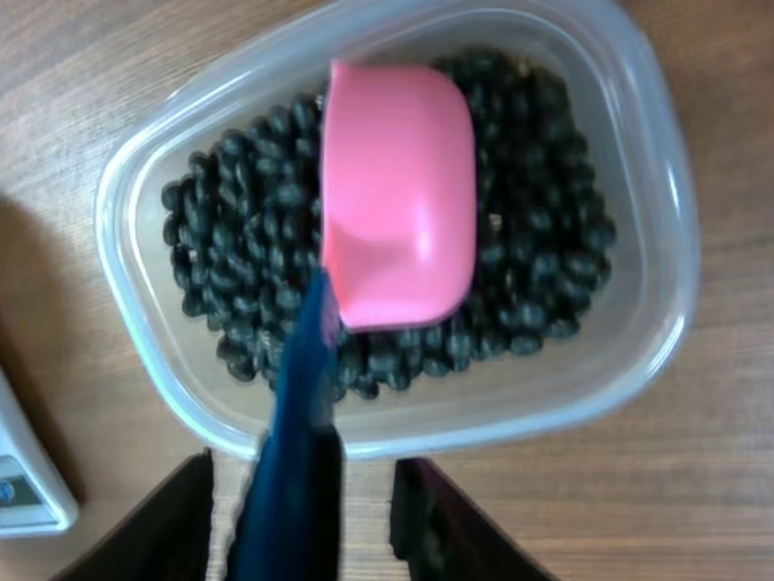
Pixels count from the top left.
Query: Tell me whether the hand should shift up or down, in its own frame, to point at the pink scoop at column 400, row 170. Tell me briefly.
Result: Move the gripper up.
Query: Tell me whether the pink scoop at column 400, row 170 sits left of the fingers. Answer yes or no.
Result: No.
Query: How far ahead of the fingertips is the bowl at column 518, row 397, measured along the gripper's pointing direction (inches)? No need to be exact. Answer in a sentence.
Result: Along the tool axis, the bowl at column 518, row 397 sits beyond the tool tip by 2 in.
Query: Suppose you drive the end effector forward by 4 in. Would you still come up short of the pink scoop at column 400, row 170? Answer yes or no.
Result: No.
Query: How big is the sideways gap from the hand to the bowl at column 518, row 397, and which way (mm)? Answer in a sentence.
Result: The arm's lateral step to align the jaws with the bowl at column 518, row 397 is 57 mm right.
